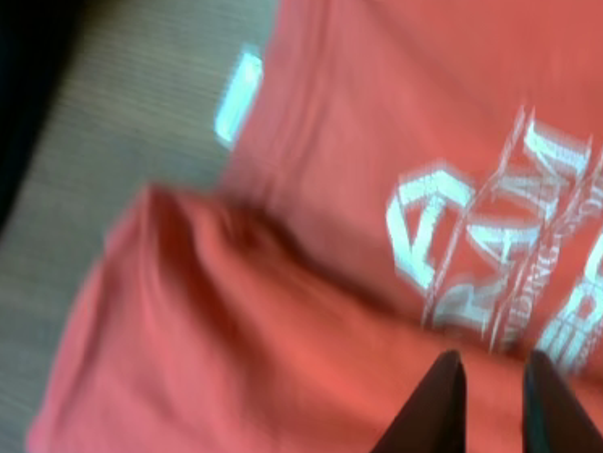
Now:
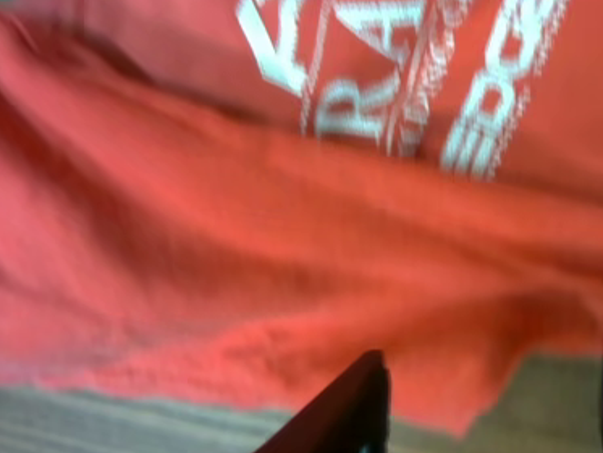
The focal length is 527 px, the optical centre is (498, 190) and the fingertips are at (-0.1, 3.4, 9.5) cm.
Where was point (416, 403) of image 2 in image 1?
out of view
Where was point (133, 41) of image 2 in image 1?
[301, 225]
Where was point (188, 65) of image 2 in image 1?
[340, 250]
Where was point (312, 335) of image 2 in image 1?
out of view
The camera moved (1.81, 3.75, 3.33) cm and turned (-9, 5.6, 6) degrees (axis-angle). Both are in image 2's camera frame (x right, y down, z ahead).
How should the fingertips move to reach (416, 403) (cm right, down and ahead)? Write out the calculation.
Match in image 1: out of view, so can't triangulate
Depth ≈ 18.3 cm
Right of the camera = (x - centre x) * depth / focal length = (416 - 498) * 18.3 / 527 = -2.8 cm
Down from the camera = (y - centre y) * depth / focal length = (403 - 190) * 18.3 / 527 = 7.4 cm
From the fingertips = (right, down, depth) - fingertips = (-2.8, 7.4, 18.3) - (-0.1, 3.4, 9.5) = (-2.7, 4.0, 8.8) cm
Would closing now pinch that exact spot? no
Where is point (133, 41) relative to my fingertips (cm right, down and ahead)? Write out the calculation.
Match in image 1: (301, 225)
Lens distortion: small
Without the rotation = (301, 225) rotated by (9, -5.6, -6) degrees = (241, 166)
Disparity in y = 166 - 41 = 125 px
Pixels from centre = 166 - 190 = -24 px
Depth = (focal length * move down - pixels from centre * move ahead) / disparity = (527 * 3.75 - (-24) * 3.33) / 125 = (1976.25 - (-79.92)) / 125 = 2056.17 / 125 = 16.4 cm
Right of the camera ≈ -11.5 cm
Down from the camera ≈ -4.7 cm
From the fingertips = (right, down, depth) - fingertips = (-11.5, -4.7, 16.4) - (-0.1, 3.4, 9.5) = (-11.4, -8.1, 6.9) cm
Would closing now pinch that exact spot? no
